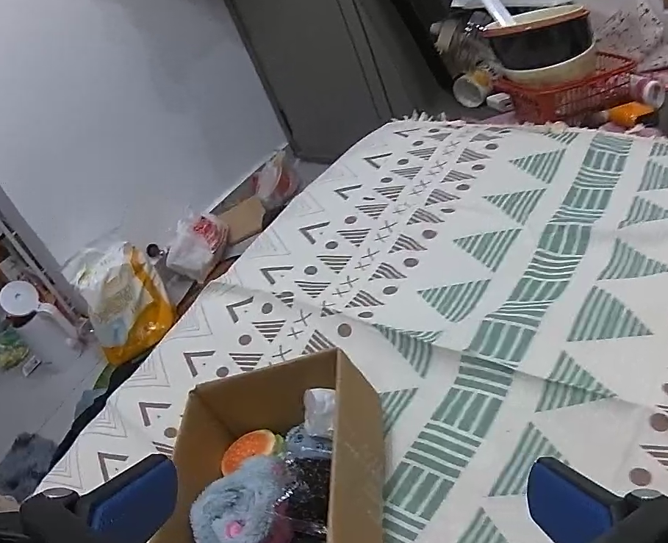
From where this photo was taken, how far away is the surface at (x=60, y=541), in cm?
about 6.6cm
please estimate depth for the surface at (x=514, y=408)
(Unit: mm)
about 420mm
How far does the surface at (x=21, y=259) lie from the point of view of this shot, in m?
about 1.567m
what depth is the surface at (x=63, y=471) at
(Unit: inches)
about 22.1in
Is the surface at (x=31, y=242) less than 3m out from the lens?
yes
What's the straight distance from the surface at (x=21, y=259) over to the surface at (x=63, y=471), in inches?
about 49.1in
